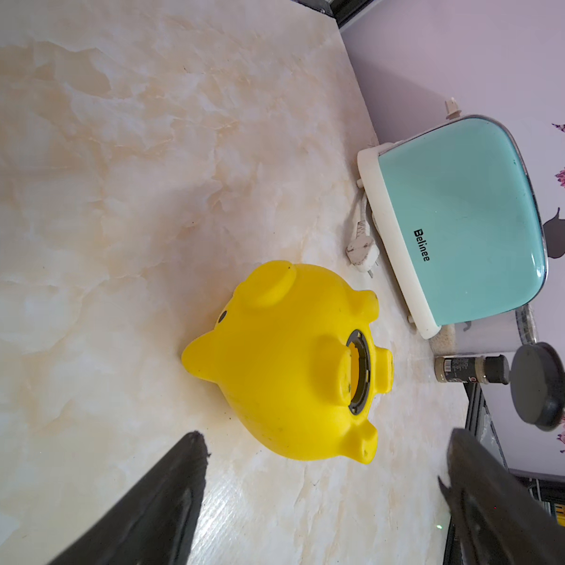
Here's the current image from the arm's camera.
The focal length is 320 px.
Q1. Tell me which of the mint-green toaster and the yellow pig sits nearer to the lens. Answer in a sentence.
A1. Measured from the camera, the closer of the mint-green toaster and the yellow pig is the yellow pig.

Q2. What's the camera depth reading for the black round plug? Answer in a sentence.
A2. Relative to the camera, the black round plug sits at a depth of 15 cm.

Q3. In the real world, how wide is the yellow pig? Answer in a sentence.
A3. Width-wise, the yellow pig comes in at 11 cm.

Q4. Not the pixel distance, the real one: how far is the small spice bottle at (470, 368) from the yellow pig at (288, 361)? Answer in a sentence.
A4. The small spice bottle and the yellow pig are 44 cm apart.

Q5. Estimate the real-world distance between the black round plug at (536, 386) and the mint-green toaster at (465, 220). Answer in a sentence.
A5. From the black round plug to the mint-green toaster it is 29 cm.

